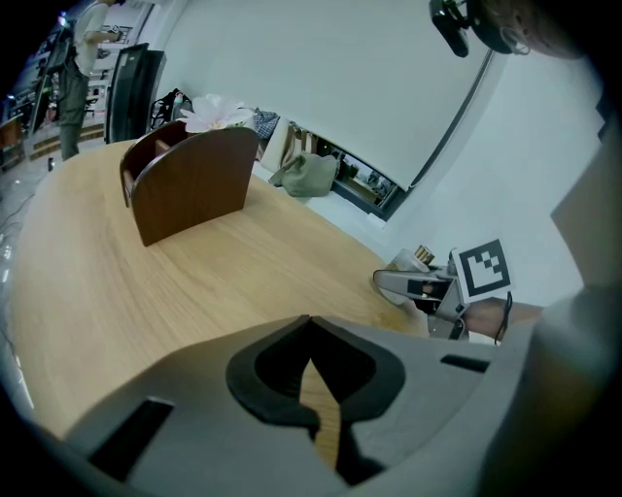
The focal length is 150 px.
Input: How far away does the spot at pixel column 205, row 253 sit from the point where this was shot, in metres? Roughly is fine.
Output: 0.14 m.
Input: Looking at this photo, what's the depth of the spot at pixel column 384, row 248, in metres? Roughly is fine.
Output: 0.60 m.
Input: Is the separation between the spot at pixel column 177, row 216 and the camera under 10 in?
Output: Yes.
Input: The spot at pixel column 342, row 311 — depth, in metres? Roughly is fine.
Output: 0.17 m.
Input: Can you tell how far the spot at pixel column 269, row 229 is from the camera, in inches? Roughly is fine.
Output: 9 in.
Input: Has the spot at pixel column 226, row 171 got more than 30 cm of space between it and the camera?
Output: No.
